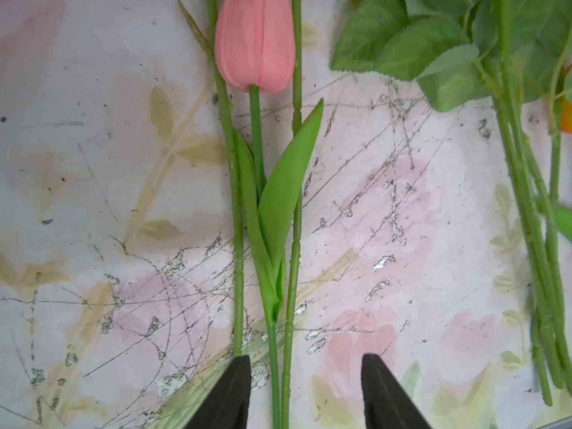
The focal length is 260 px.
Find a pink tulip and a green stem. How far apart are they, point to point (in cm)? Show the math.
Pink tulip: at (255, 43), depth ~ 11.1 cm
Green stem: at (255, 114), depth ~ 12.9 cm
Difference across the image ~ 2.1 cm
Depth difference = 12.9 - 11.1 = 1.8 cm
Total distance = sqrt(difference across the image**2 + depth difference**2) = sqrt(2.1**2 + 1.8**2) = 2.8 cm
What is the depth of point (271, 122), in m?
0.151
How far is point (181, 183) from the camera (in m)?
0.147
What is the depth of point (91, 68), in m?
0.129
